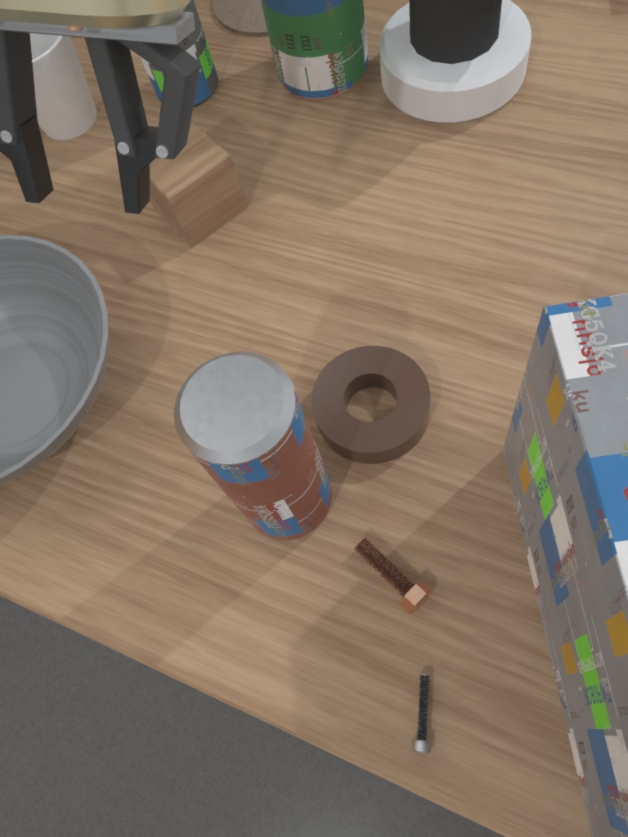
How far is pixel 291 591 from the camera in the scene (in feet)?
1.257

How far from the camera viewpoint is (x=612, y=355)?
249mm

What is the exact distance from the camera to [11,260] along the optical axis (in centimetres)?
45.9

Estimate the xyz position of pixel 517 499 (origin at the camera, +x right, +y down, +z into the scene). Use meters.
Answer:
(0.112, 0.045, 0.376)

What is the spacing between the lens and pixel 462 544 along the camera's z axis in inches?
14.96

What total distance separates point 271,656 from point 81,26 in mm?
302

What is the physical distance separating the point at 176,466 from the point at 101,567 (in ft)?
0.244

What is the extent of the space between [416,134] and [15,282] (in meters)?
0.310

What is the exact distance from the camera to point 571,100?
1.644ft

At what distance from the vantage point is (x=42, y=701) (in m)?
1.231

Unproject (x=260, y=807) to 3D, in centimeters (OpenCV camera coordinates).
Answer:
(-8.7, 63.5, 111.0)

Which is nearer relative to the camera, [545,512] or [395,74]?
[545,512]

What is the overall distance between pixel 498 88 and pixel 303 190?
156 mm

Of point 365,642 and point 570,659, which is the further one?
point 365,642

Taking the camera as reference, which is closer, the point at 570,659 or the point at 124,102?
the point at 124,102

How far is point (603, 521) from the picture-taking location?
0.228 metres

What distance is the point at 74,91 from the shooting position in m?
0.531
